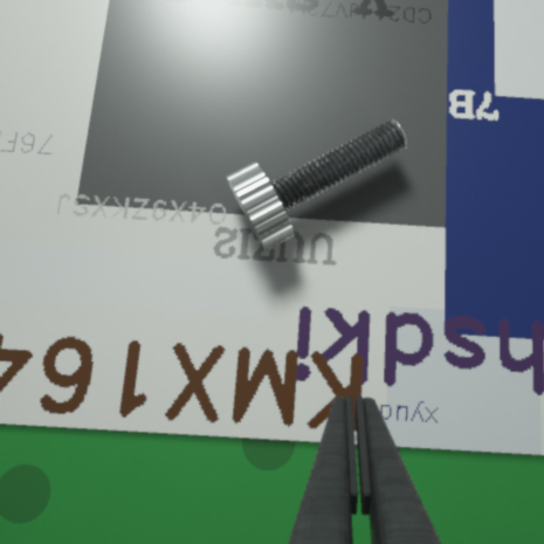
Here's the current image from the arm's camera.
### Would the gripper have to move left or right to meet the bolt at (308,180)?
left

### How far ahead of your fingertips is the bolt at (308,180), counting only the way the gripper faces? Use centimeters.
8.9

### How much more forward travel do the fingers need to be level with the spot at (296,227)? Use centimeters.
9.4

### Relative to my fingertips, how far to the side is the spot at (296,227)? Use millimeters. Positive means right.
-16

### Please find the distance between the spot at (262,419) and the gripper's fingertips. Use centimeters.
7.8

